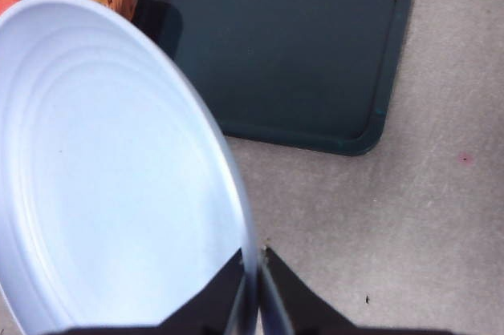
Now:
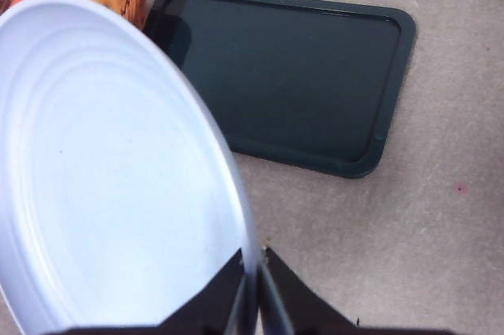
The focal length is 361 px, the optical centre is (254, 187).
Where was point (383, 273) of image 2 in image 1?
[390, 250]
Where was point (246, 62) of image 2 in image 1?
[239, 45]
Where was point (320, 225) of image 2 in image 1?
[324, 205]
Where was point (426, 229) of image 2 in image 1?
[432, 202]
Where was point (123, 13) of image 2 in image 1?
[109, 2]
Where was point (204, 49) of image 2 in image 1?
[195, 34]
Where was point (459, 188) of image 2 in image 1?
[464, 158]
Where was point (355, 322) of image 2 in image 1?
[363, 302]
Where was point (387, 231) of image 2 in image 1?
[392, 207]
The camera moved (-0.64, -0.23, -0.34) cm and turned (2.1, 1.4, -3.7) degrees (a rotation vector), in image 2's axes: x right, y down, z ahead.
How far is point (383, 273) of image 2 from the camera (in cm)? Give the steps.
In image 1: (390, 250)
Lens distortion: small
Without the rotation = (390, 250) rotated by (-2.1, -1.4, 3.7) degrees = (376, 271)
Shift in x = 376 - 383 = -7 px, too small to triangulate
Depth by eye: about 29.1 cm
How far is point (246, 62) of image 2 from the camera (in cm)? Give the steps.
In image 1: (239, 45)
Lens distortion: small
Without the rotation = (239, 45) rotated by (-2.1, -1.4, 3.7) degrees = (239, 59)
Shift in x = 239 - 246 = -7 px, too small to triangulate
Depth by eye: about 36.0 cm
